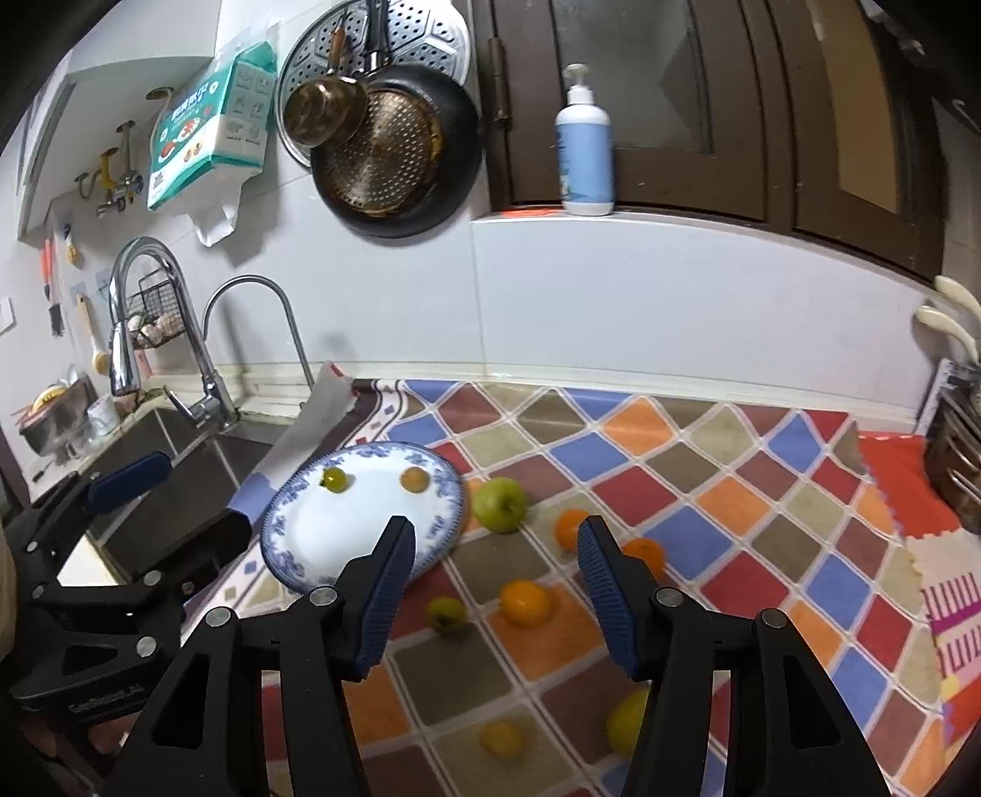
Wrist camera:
94 millimeters wide hole, the green fruit near column 502, row 499 pass or not
(Y/N)
=> Y.
Where along the depth axis is the green fruit near column 502, row 499, counting from the camera in millimeters?
=> 317 millimeters.
